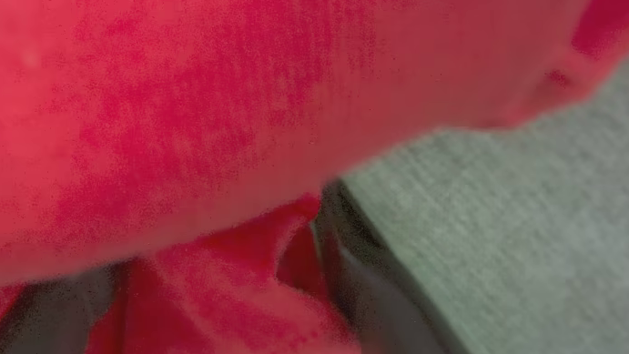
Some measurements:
[INFO] depth reading for the spot at pixel (613, 119): 9.6 centimetres
[INFO] the spot at pixel (478, 181) ↔ the spot at pixel (497, 200) distance: 0.6 centimetres
[INFO] straight-line distance the spot at pixel (481, 326) to the spot at pixel (612, 214): 3.4 centimetres
[INFO] the spot at pixel (481, 326) distance from lens: 10.3 centimetres
